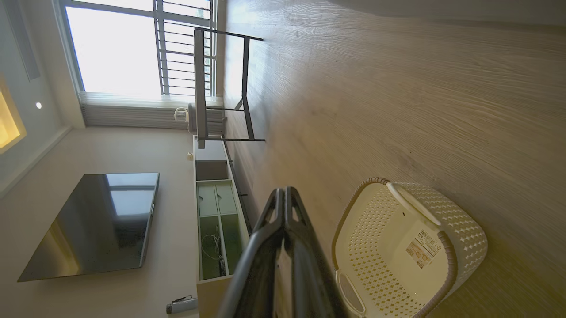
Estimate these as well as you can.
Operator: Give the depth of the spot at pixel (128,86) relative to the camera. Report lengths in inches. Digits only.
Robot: 128.1
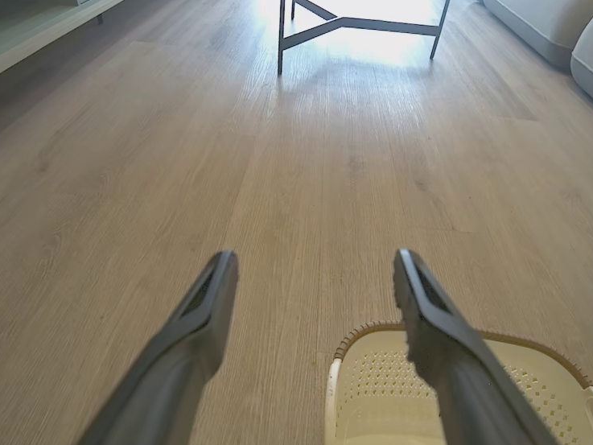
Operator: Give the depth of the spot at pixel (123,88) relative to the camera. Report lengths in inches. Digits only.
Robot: 47.0
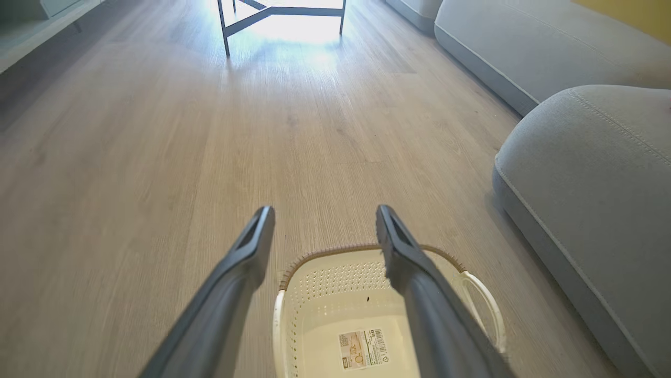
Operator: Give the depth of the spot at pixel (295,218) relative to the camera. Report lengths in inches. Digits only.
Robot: 24.5
